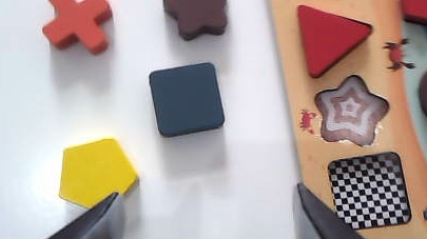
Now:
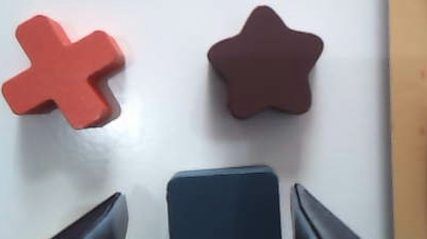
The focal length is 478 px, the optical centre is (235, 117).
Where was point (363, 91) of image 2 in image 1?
[257, 15]
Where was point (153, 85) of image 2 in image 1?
[132, 27]
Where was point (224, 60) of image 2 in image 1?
[172, 2]
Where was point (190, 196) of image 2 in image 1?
[163, 81]
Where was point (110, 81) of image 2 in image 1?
[106, 25]
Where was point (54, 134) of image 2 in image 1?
[74, 60]
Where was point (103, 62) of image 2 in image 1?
[101, 9]
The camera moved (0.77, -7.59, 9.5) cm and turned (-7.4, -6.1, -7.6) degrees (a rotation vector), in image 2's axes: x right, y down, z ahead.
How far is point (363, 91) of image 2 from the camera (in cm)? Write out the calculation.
Match in image 1: (257, 15)
Lens distortion: small
With the camera's turn undone = (257, 15) rotated by (7.4, 6.1, 7.6) degrees = (328, -46)
Shift in y = -46 - 91 = -137 px
Pixels from centre = -46 - 117 = -163 px
Depth = (focal length × move down - pixels from centre × move ahead) / shift = (478 × (-7.59) - (-163) × 9.5) / (-137) = (-3628.02 - (-1548.5)) / (-137) = -2079.52 / (-137) = 15.2 cm
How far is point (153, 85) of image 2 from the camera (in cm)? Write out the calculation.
Match in image 1: (132, 27)
Lens distortion: small
With the camera's turn undone = (132, 27) rotated by (7.4, 6.1, 7.6) degrees = (199, -47)
Shift in y = -47 - 85 = -132 px
Pixels from centre = -47 - 117 = -164 px
Depth = (focal length × move down - pixels from centre × move ahead) / shift = (478 × (-7.59) - (-164) × 9.5) / (-132) = (-3628.02 - (-1558)) / (-132) = -2070.02 / (-132) = 15.7 cm
